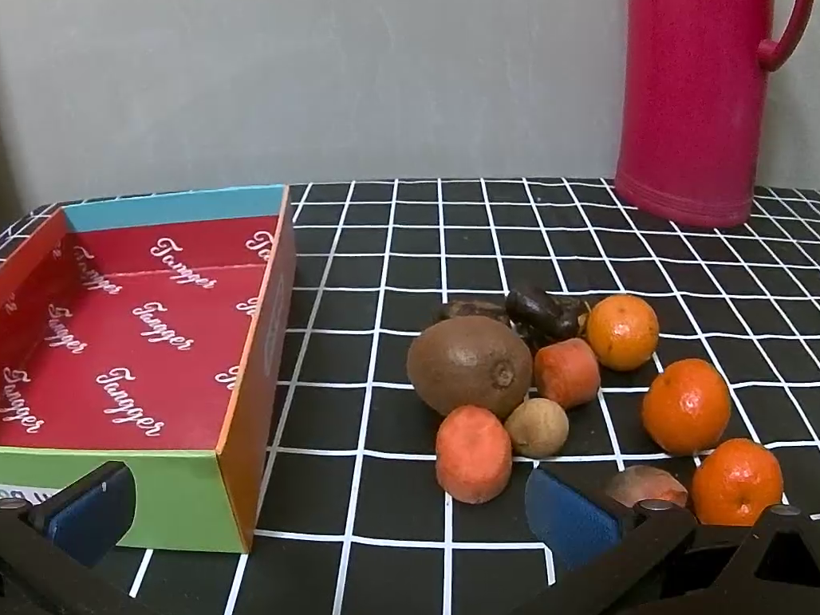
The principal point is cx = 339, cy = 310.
Question: Using a camera-centered coordinate system with x right, y down, z forward, where is the brown kiwi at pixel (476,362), in centimetres?
Answer: (5.8, 1.6, 23.3)

